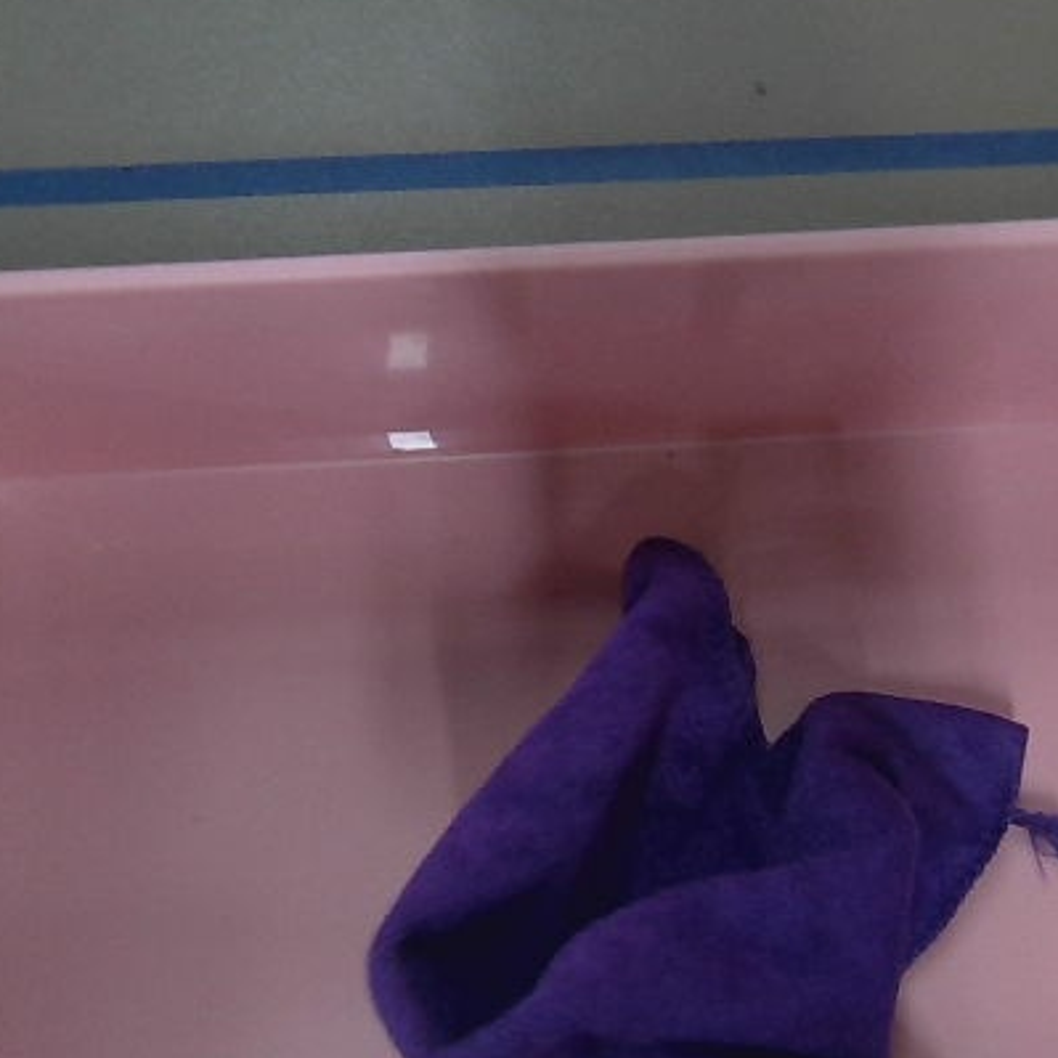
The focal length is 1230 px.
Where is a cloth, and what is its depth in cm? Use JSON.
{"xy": [656, 940], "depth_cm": 25.7}
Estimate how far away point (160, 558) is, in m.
0.305
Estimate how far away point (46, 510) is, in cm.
30.5
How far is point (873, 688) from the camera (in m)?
0.307
